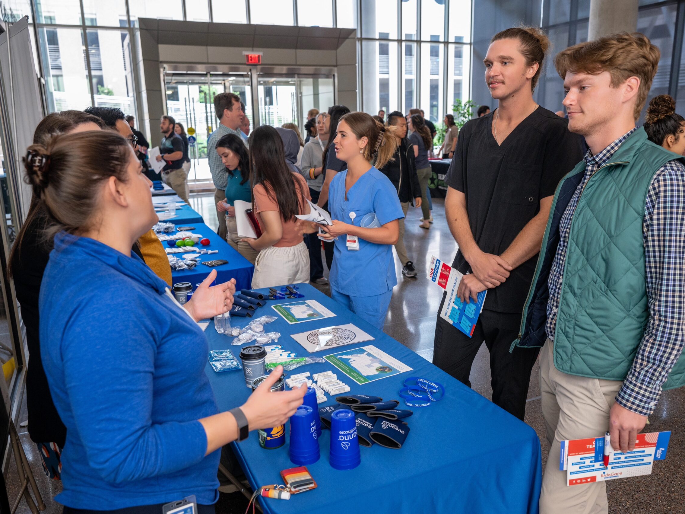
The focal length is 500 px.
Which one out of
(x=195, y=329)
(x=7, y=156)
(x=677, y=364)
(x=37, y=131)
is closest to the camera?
(x=195, y=329)

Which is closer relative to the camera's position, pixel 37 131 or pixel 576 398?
pixel 576 398

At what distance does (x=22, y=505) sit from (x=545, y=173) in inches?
103

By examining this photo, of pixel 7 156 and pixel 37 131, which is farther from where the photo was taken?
pixel 7 156

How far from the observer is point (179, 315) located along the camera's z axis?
1075 millimetres

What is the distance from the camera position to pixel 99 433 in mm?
888

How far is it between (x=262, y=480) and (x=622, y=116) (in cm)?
137

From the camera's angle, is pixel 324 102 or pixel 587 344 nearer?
pixel 587 344

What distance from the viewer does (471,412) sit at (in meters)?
1.51

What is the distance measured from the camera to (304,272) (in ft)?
10.4

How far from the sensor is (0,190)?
3297mm

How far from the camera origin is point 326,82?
1301cm

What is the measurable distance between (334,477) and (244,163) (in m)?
3.32

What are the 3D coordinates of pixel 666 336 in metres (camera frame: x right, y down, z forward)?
(0.81, 0.20, 1.25)

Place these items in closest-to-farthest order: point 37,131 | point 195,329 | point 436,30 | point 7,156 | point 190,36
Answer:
point 195,329
point 37,131
point 7,156
point 190,36
point 436,30

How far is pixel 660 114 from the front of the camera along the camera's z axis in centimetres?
308

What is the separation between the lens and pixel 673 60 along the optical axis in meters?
10.4

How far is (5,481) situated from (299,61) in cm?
1181

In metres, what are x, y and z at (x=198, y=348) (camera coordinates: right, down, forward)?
(-0.31, 0.20, 1.08)

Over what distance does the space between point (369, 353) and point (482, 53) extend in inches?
598

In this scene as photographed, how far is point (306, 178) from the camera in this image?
5.78m

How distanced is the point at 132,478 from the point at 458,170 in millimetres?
1730

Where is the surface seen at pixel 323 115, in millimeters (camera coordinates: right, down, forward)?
(-230, -1760, 6239)
